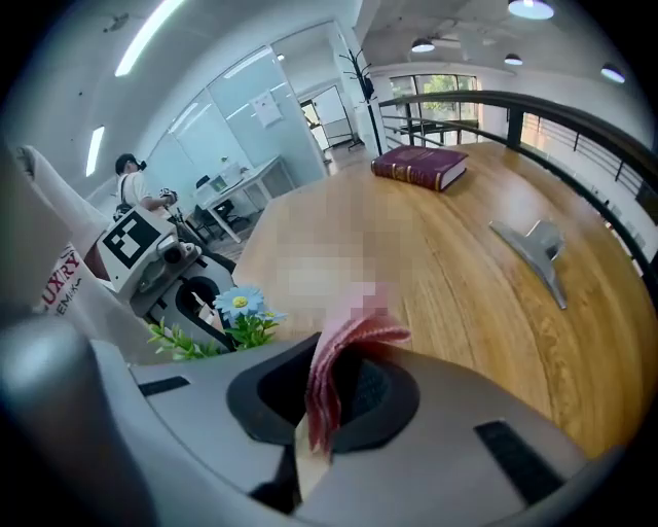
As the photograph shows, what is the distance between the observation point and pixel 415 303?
17.7cm

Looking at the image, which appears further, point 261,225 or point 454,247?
point 261,225

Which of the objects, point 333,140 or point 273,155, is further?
point 333,140

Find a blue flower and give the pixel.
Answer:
(238,300)

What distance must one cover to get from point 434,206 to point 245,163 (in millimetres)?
2827

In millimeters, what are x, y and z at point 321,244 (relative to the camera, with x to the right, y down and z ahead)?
(-17, -29, 312)

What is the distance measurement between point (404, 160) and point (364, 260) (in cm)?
29.4

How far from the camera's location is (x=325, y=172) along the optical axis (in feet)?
7.565

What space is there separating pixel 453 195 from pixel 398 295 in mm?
257

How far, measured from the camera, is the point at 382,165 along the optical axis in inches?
14.48

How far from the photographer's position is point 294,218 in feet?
1.395

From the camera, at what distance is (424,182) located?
0.293 metres

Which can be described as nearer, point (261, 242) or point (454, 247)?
point (454, 247)

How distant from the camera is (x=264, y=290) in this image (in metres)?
0.290

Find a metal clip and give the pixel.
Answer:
[535, 251]

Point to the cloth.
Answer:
(351, 335)

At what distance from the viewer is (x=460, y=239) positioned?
7.94 inches

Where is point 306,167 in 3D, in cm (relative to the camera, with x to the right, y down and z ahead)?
(-35.8, -143.4, 222.5)

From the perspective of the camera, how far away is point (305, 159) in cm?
212.3

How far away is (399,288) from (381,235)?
4.25 inches
